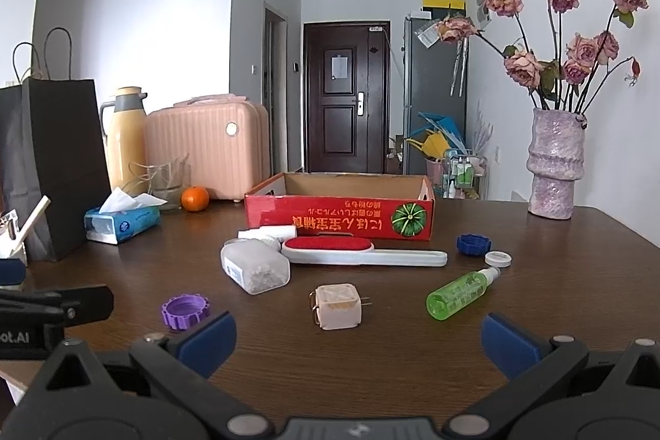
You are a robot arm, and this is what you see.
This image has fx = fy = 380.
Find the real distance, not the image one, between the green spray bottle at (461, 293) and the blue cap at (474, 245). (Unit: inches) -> The vector from the green spray bottle at (461, 293) to the blue cap at (474, 245) has a length of 7.0 in.
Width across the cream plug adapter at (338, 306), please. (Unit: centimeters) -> Measured across, the cream plug adapter at (338, 306) comes to 4.8 cm.
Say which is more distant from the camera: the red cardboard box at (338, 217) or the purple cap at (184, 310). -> As for the red cardboard box at (338, 217) and the purple cap at (184, 310), the farther away is the red cardboard box.
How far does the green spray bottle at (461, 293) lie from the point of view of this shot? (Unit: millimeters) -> Along the camera's viewing axis, the green spray bottle at (461, 293) is 401 mm out.
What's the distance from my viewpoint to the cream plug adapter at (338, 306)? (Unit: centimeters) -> The cream plug adapter at (338, 306) is at a depth of 37.2 cm.
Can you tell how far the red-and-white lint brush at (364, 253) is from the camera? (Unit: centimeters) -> From the viewpoint of this photo, the red-and-white lint brush at (364, 253) is 51.4 cm away.
